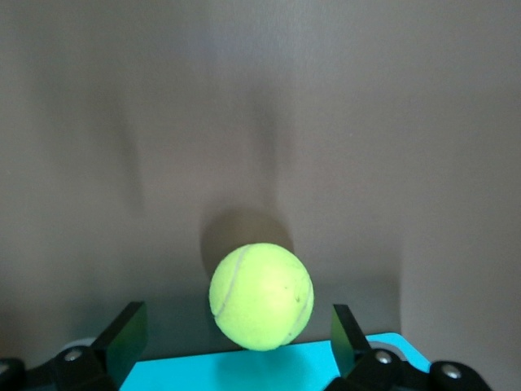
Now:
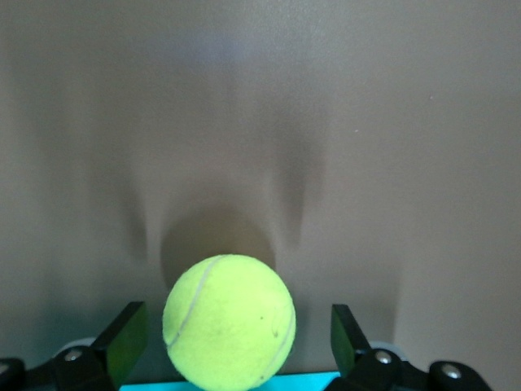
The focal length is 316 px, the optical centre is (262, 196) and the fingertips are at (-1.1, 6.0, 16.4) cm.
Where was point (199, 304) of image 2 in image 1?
[237, 281]
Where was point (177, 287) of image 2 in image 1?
[219, 271]
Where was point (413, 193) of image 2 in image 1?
[404, 184]
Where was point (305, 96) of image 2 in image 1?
[301, 102]
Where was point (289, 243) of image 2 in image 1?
[303, 230]
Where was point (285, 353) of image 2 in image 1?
[307, 315]
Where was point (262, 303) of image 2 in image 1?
[285, 277]
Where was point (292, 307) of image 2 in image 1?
[309, 280]
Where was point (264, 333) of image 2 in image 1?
[289, 299]
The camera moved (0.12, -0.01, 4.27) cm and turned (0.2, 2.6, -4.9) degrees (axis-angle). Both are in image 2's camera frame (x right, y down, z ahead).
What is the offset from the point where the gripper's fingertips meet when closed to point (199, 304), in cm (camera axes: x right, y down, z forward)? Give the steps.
In image 1: (237, 281)
Lens distortion: small
Without the rotation = (237, 281) rotated by (-0.2, -2.6, 4.9) degrees = (215, 280)
Shift in y = 280 − 304 = -24 px
Pixels from centre = 280 − 196 = 84 px
Depth = (focal length × move down − pixels from centre × move ahead) ÷ shift = (316 × (-0.01) − 84 × 4.27) ÷ (-24) = (-3.16 − 358.68) ÷ (-24) = -361.84 ÷ (-24) = 15.1 cm
Right of the camera = (x − centre x) × depth ÷ focal length = (199 − 262) × 15.1 ÷ 316 = -3.0 cm
Down from the camera = (y − centre y) × depth ÷ focal length = (304 − 196) × 15.1 ÷ 316 = 5.2 cm
From the fingertips = (right, down, depth) − fingertips = (-3.0, 5.2, 15.1) − (-1.1, 6.0, 16.4) = (-1.9, -0.8, -1.3) cm
Between the fingers? yes
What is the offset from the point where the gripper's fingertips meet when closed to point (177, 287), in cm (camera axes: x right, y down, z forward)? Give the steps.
In image 1: (219, 271)
Lens distortion: small
Without the rotation = (219, 271) rotated by (-0.2, -2.6, 4.9) degrees = (198, 268)
Shift in x = 198 − 177 = 21 px
Pixels from centre = 198 − 262 = -64 px
Depth = (focal length × move right − pixels from centre × move ahead) ÷ shift = (316 × 0.12 − (-64) × 4.27) ÷ 21 = (37.92 − (-273.28)) ÷ 21 = 311.2 ÷ 21 = 14.8 cm
Right of the camera = (x − centre x) × depth ÷ focal length = (177 − 262) × 14.8 ÷ 316 = -4.0 cm
Down from the camera = (y − centre y) × depth ÷ focal length = (287 − 196) × 14.8 ÷ 316 = 4.3 cm
From the fingertips = (right, down, depth) − fingertips = (-4.0, 4.3, 14.8) − (-1.1, 6.0, 16.4) = (-2.9, -1.7, -1.6) cm
Between the fingers? no
